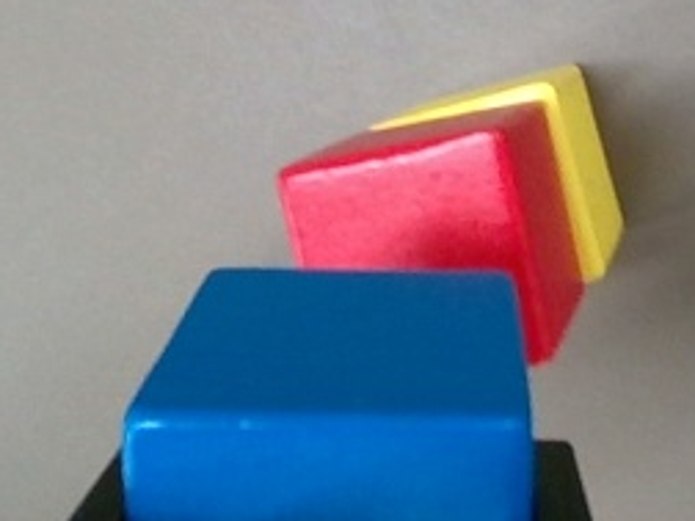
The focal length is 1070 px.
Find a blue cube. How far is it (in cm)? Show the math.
Pixel: (326, 431)
Edges: (128, 516), (530, 516)
Apparent size = 530 - 128 = 402 px
Actual size ~ 4.9 cm
Depth = focal length * actual size / apparent size = 1070 * 4.9 / 402 = 13.0 cm
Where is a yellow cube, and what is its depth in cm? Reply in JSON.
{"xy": [561, 92], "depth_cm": 26.5}
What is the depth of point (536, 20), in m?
0.30
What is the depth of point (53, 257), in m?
0.36
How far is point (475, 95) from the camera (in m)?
0.29
